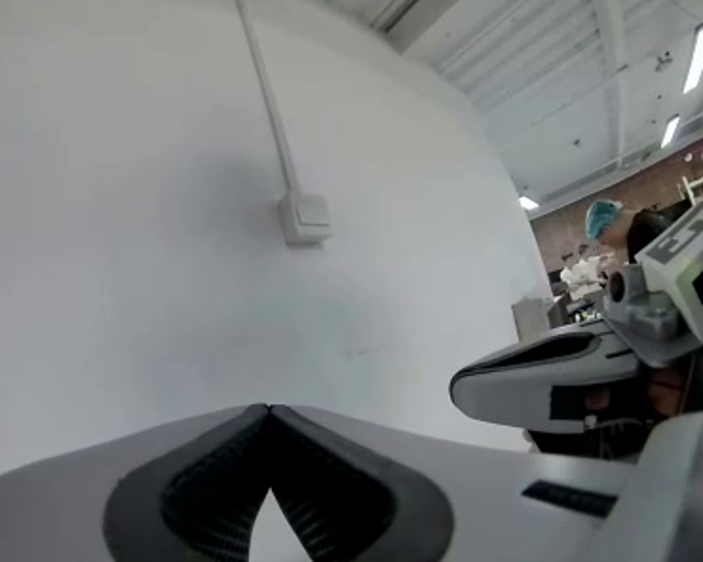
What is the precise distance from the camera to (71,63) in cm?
27.3

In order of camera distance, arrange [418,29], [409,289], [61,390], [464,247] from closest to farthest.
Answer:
[61,390] < [409,289] < [464,247] < [418,29]

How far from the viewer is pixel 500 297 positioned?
1.142 m

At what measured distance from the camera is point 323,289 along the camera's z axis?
20.85 inches

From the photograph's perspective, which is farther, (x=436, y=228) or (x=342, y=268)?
(x=436, y=228)

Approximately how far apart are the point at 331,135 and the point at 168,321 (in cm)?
58.9

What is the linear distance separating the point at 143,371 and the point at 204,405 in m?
0.095

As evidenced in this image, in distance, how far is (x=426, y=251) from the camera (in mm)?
820

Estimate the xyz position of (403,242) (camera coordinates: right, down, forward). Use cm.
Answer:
(13.6, -9.9, 75.3)

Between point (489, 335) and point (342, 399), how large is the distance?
2.225 feet

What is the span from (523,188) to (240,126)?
5019 millimetres

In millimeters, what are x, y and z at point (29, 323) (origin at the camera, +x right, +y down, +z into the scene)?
(-374, 60, 204)

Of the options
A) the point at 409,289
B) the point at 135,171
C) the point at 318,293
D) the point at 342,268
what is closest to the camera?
the point at 135,171

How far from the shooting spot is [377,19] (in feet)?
4.200

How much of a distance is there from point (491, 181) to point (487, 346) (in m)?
1.048

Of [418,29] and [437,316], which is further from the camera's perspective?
[418,29]

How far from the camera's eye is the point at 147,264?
324 millimetres

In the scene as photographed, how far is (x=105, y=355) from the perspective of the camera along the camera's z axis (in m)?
0.264

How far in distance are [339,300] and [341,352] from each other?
0.096 meters

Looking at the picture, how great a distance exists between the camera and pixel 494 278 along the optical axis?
115.1 centimetres

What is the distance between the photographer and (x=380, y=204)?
0.731 m

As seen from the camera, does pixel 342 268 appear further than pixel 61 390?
Yes

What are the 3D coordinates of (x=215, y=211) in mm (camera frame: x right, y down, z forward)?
(-214, -113, 415)
